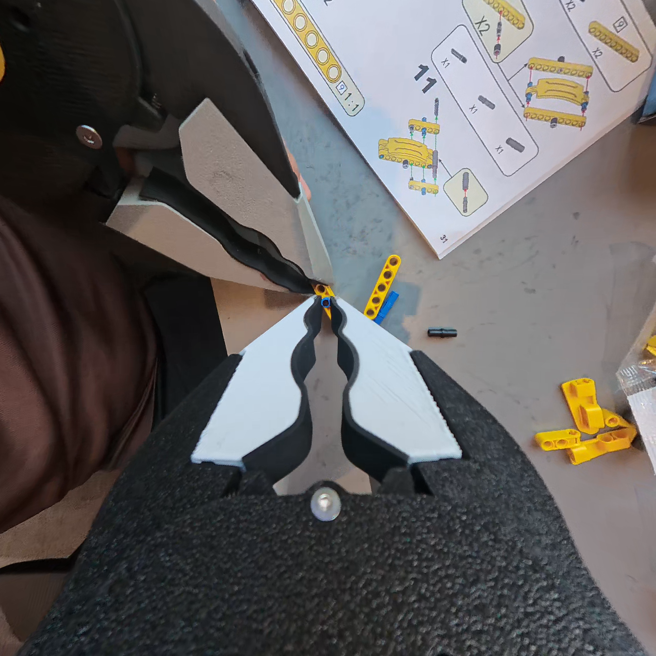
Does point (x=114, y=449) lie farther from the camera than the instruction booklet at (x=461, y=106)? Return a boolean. True
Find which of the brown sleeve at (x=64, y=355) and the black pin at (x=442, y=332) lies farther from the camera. The brown sleeve
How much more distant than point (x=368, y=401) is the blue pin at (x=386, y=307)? 8.6 centimetres
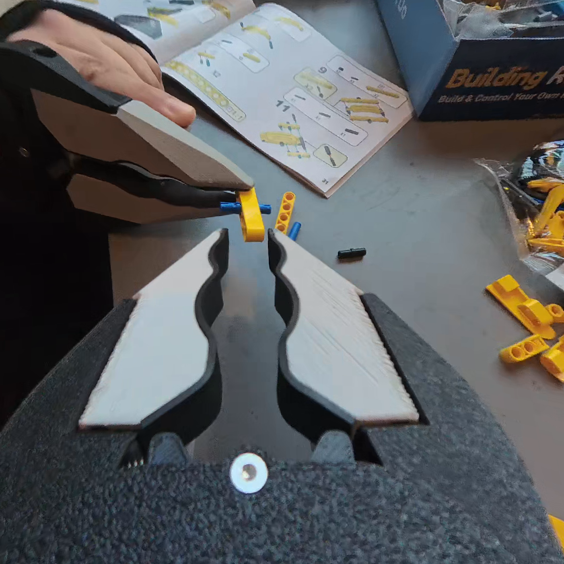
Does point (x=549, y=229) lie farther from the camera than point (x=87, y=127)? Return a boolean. True
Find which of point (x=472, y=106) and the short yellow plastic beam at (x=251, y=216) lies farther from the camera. Point (x=472, y=106)
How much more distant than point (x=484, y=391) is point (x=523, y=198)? 3.9 centimetres
